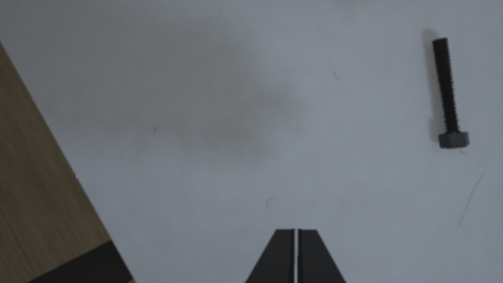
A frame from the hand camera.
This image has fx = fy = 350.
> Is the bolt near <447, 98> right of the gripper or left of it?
right
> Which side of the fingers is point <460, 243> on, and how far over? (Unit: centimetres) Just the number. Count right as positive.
+8.4
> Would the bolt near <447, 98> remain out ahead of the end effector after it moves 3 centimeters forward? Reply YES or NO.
YES.
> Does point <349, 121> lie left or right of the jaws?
right
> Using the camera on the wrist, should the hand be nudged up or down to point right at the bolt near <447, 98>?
up
